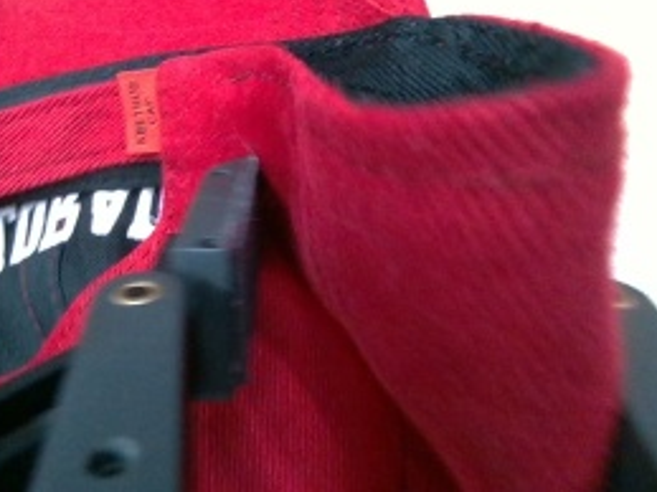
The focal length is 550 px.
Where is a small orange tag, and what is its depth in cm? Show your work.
Pixel: (133, 79)
Endpoints: (136, 73), (142, 154)
Size in pixels = sqrt((142 - 136)^2 + (154 - 73)^2) = 81 px
Real size ≈ 1.9 cm
Distance = focal length * real size / size in pixels = 550 * 1.9 / 81 = 12.9 cm
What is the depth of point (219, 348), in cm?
7.6
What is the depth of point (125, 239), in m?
0.12
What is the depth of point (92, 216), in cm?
12.8
